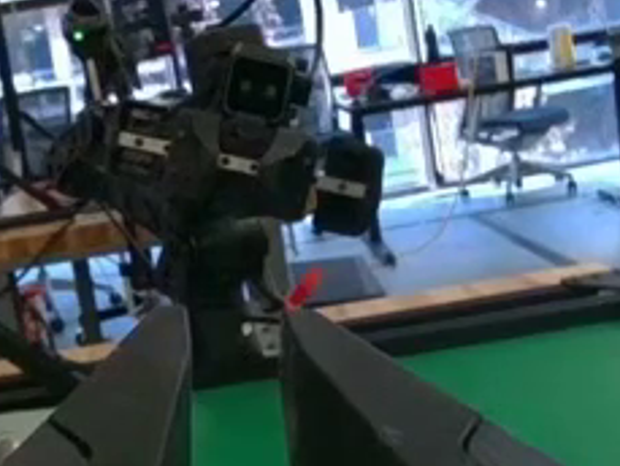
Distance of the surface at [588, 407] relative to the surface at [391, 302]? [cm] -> 28.1 cm.
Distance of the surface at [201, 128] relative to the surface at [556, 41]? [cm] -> 437.0 cm.
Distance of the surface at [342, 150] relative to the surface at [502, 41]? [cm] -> 441.8 cm.
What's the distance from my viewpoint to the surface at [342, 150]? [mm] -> 620 mm.
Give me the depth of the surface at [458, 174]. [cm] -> 478.4 cm.
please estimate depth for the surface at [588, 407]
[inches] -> 25.0 in.
